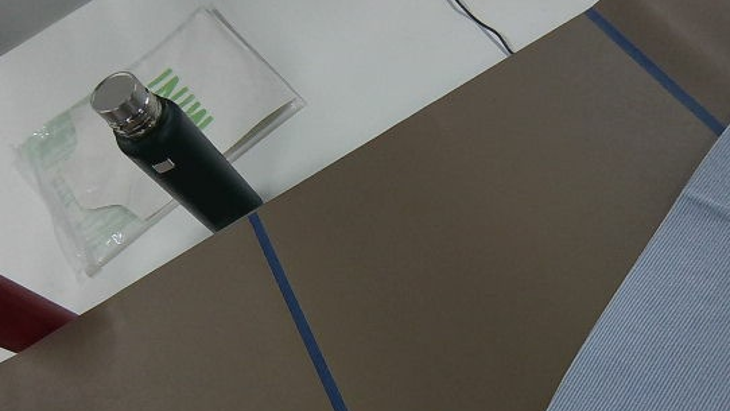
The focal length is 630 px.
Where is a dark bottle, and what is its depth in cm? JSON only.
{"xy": [154, 131], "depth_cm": 61.6}
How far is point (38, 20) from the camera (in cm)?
105.0
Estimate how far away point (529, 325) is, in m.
0.511
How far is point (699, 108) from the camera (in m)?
0.559
